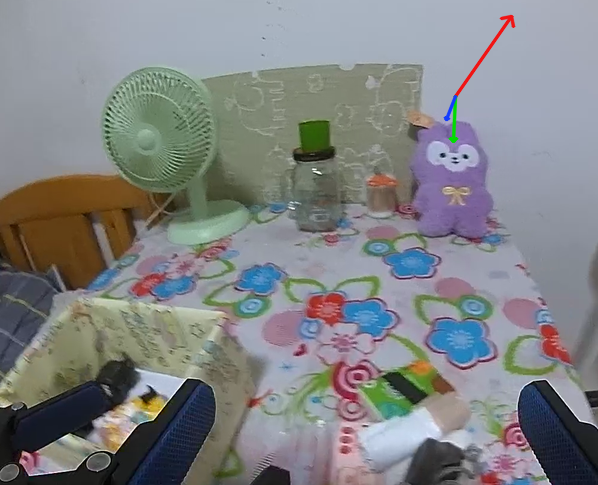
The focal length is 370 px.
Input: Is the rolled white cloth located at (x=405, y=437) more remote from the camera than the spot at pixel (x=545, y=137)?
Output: no
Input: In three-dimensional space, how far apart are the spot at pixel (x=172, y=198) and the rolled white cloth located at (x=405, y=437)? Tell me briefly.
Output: About 30.1 inches apart.
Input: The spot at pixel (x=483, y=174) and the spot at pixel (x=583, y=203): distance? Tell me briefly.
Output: About 11.5 inches.
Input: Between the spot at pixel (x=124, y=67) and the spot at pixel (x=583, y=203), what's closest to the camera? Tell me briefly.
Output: The closer one is the spot at pixel (x=583, y=203).
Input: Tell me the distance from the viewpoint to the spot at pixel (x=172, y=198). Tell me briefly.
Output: I'd estimate 33.3 inches.
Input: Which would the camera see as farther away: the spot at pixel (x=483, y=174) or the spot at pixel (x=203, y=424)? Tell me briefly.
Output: The spot at pixel (x=483, y=174) is further away.
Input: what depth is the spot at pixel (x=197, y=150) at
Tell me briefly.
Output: I'd say 21.8 inches.
